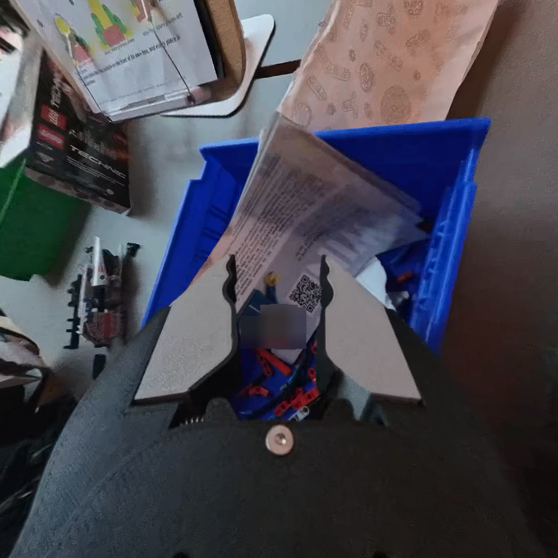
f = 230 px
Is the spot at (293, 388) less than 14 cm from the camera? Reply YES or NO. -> NO
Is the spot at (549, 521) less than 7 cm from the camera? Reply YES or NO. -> NO
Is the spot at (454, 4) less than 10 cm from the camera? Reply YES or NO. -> NO
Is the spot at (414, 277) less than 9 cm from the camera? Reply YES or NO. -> NO
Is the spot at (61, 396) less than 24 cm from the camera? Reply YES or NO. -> NO
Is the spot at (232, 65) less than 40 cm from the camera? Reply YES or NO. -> YES
